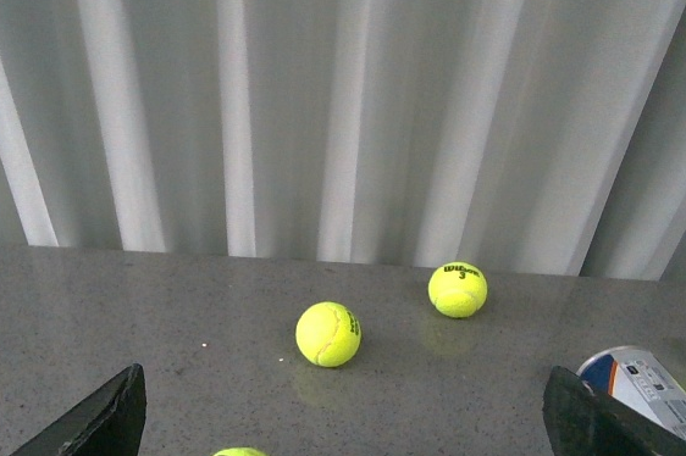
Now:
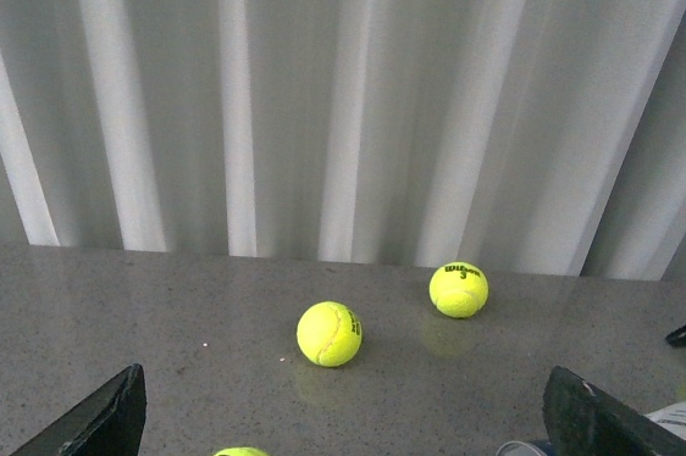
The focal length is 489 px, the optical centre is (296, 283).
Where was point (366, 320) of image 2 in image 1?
[365, 320]
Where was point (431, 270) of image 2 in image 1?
[430, 270]
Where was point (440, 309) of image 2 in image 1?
[439, 309]
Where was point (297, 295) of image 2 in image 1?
[296, 296]
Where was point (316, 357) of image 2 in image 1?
[315, 358]
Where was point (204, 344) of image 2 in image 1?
[203, 344]
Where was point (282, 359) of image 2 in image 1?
[281, 359]
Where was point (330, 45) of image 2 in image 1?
[328, 46]
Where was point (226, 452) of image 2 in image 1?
[225, 453]
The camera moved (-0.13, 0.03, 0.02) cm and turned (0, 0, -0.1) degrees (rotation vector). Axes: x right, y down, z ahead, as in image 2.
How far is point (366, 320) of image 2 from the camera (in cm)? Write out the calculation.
In image 1: (365, 320)
Lens distortion: small
Corrected for the turn = (365, 320) rotated by (0, 0, 0.1) degrees = (365, 320)
Shift in x = 365 - 366 = -1 px, too small to triangulate
Estimated depth ≈ 59.7 cm
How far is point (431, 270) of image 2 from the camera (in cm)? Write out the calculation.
In image 1: (430, 270)
Lens distortion: small
Corrected for the turn = (430, 270) rotated by (0, 0, 0.1) degrees = (430, 270)
Shift in x = 430 - 431 = -1 px, too small to triangulate
Estimated depth ≈ 71.7 cm
